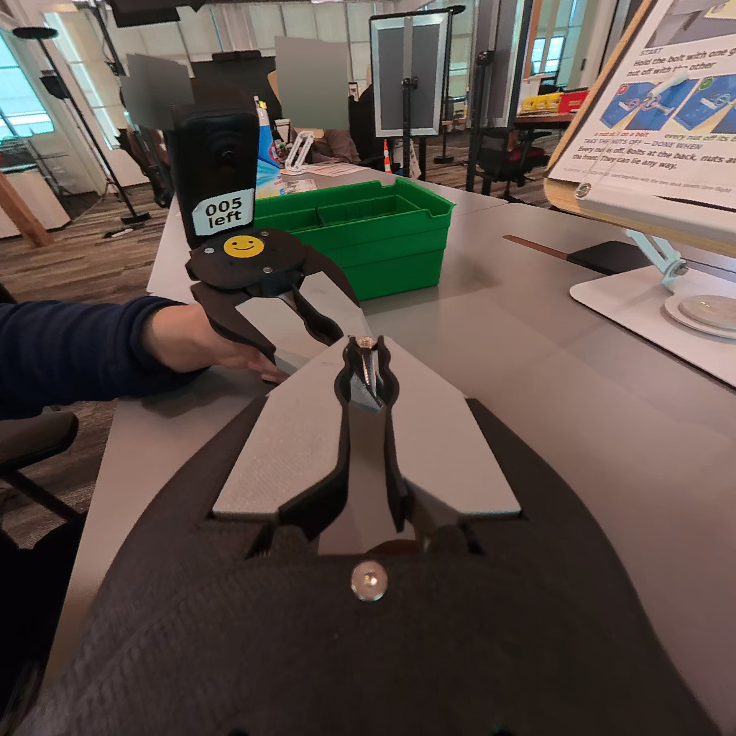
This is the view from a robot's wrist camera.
| viewer distance to the point at (x=87, y=215) | 15.8 feet |
| depth at the point at (x=515, y=188) | 11.7 feet |
| distance between the point at (x=619, y=149) and the point at (x=515, y=188) | 13.4 feet |
| range to the point at (x=49, y=1) | 13.6 feet |
| closer: the point at (x=437, y=452) or the point at (x=619, y=149) | the point at (x=437, y=452) |
| shallower of the point at (x=32, y=202) and the point at (x=700, y=447) | the point at (x=700, y=447) |
